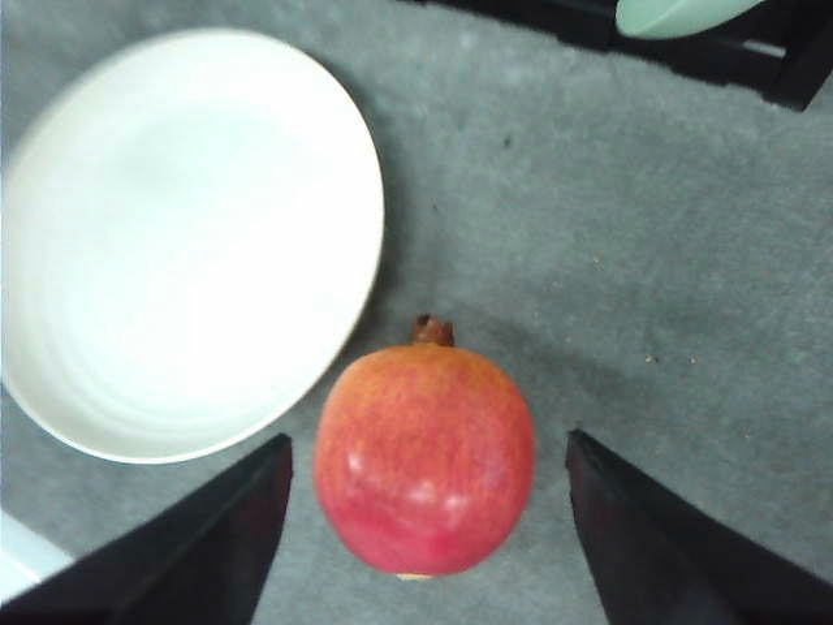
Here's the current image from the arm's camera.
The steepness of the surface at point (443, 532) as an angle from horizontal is 35 degrees.
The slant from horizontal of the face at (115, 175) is 17 degrees.
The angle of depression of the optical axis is 72 degrees.
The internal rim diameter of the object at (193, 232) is 7.5 inches.
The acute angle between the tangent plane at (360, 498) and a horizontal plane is 22 degrees.
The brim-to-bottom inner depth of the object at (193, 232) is 0.9 inches.
